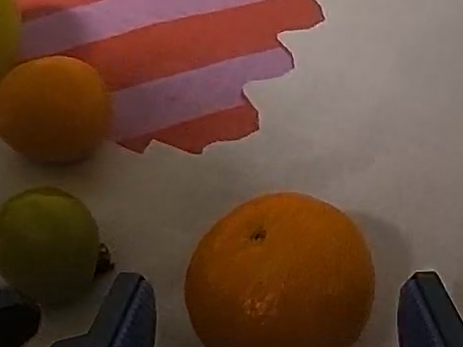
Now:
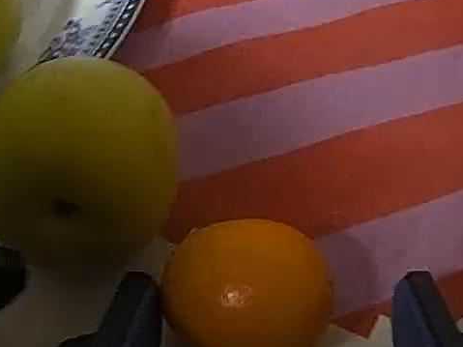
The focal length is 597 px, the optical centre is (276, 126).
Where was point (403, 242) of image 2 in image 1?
[178, 92]
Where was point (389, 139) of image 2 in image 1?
[181, 28]
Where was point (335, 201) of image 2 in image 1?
[134, 67]
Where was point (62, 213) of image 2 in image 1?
out of view
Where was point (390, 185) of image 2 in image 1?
[176, 57]
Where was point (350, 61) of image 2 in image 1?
out of view
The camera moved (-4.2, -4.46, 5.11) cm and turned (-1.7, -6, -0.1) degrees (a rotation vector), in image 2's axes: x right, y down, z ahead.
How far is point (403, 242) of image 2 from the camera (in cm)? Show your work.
Same point in image 1: (178, 92)
Lens distortion: small
Without the rotation = (178, 92) rotated by (1.7, 6, 0.1) degrees = (241, 75)
Shift in y = 75 - 242 = -167 px
Pixels from centre = 75 - 126 = -51 px
Depth = (focal length * move down - pixels from centre * move ahead) / shift = (597 * (-4.46) - (-51) * 5.11) / (-167) = (-2662.62 - (-260.61)) / (-167) = -2402.01 / (-167) = 14.4 cm
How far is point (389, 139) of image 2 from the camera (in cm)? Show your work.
Same point in image 1: (181, 28)
Lens distortion: small
Without the rotation = (181, 28) rotated by (1.7, 6, 0.1) degrees = (244, 11)
Shift in x = 244 - 389 = -145 px
Pixels from centre = 244 - 276 = -32 px
Depth = (focal length * move right - pixels from centre * move ahead) / shift = (597 * (-4.2) - (-32) * 5.11) / (-145) = (-2507.4 - (-163.52)) / (-145) = -2343.88 / (-145) = 16.2 cm
